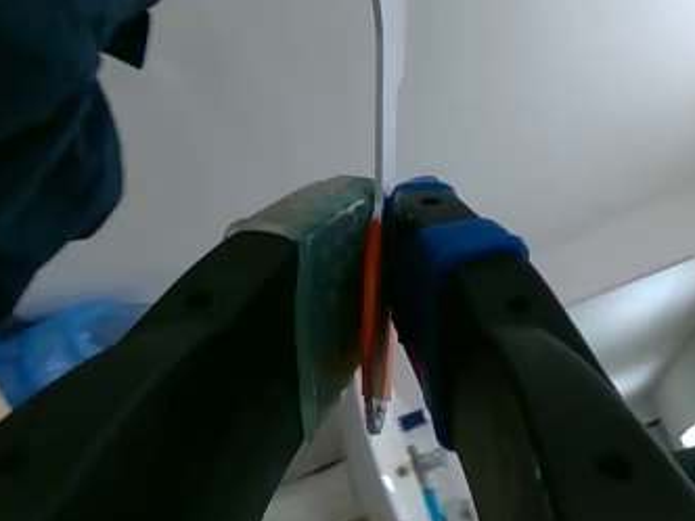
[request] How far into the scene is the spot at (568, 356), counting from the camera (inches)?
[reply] 3.1 in.
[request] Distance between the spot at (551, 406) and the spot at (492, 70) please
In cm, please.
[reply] 158.3 cm.
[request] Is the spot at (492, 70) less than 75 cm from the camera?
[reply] No.
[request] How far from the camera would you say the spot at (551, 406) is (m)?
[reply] 0.072 m.
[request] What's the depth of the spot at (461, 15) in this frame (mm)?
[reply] 1418 mm.
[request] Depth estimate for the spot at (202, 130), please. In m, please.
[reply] 1.551 m.
